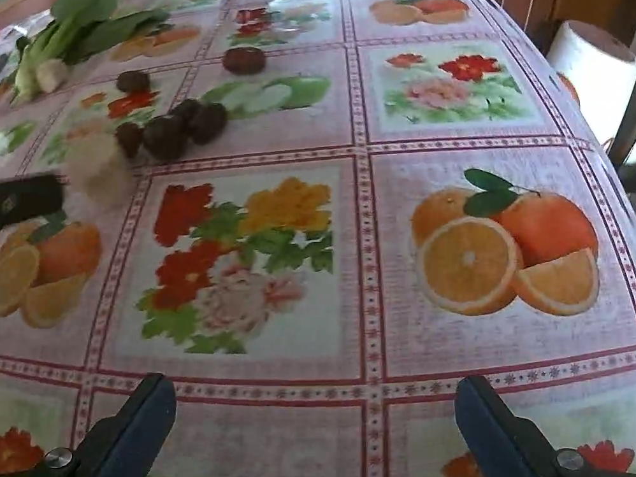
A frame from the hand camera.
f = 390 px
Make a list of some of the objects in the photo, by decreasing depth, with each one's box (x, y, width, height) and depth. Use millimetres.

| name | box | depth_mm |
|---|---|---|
| green leafy vegetable | [65, 10, 103, 53] | 316 |
| dark red round fruit | [116, 71, 35, 23] | 246 |
| dark red round fruit | [222, 46, 44, 29] | 242 |
| dark red round fruit | [170, 99, 33, 24] | 211 |
| dark red round fruit | [187, 103, 41, 42] | 208 |
| dark red round fruit | [142, 115, 46, 46] | 196 |
| dark red round fruit | [115, 122, 27, 37] | 195 |

